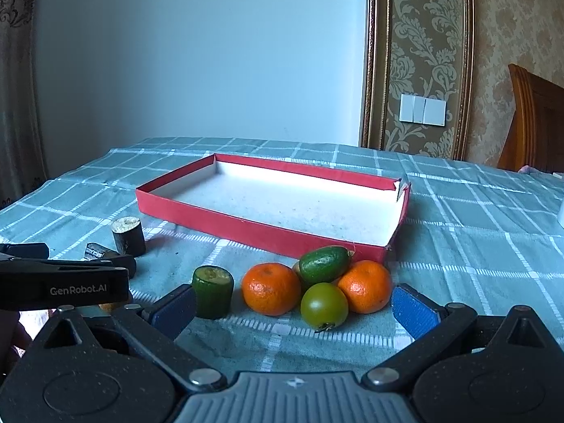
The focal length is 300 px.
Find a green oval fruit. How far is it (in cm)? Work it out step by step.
Location: (328, 263)
Edge pixels: (299, 268), (349, 261)
Apparent span = sqrt((349 - 299)**2 + (268 - 261)**2) = 50 px
Actual span ~ 4.0 cm
Depth = focal length * actual span / apparent span = 300 * 4.0 / 50 = 24.0 cm
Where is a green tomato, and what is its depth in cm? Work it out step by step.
Location: (323, 305)
Edge pixels: (314, 284), (333, 328)
Apparent span = sqrt((333 - 314)**2 + (328 - 284)**2) = 48 px
Actual span ~ 3.5 cm
Depth = focal length * actual span / apparent span = 300 * 3.5 / 48 = 21.9 cm
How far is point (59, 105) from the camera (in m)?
0.848
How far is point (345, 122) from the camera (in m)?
0.989
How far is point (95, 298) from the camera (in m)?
0.142
